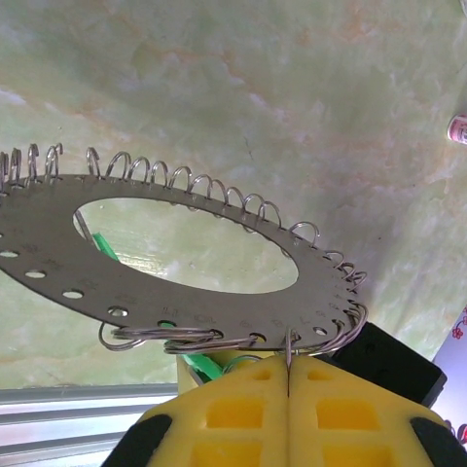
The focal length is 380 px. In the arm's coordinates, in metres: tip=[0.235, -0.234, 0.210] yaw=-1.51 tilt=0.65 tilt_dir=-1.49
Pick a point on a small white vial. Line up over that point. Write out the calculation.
Small white vial: at (466, 130)
Spot straight below the gripper: (99, 159)
Offset right in the picture ≈ 0.360 m
Offset up in the picture ≈ -0.026 m (as if seen from straight overhead; perspective puts the point's pixel above the landing spot)
Picture right, in the arm's axes = (cos(yaw), sin(yaw)) = (cos(-1.51), sin(-1.51)) = (0.061, -0.998)
Picture up, in the arm's axes = (-sin(yaw), cos(yaw)) = (0.998, 0.061)
Move = offset right × picture right + offset up × picture up = 0.360 × (0.061, -0.998) + (-0.026) × (0.998, 0.061) = (-0.004, -0.361) m
New position = tip + move = (0.235, -0.234) + (-0.004, -0.361) = (0.231, -0.595) m
Distance to move = √((-0.004)² + (-0.361)²) = 0.361 m
Lined up before the move (within 0.02 m)? 0.361 ≥ 0.02, so no
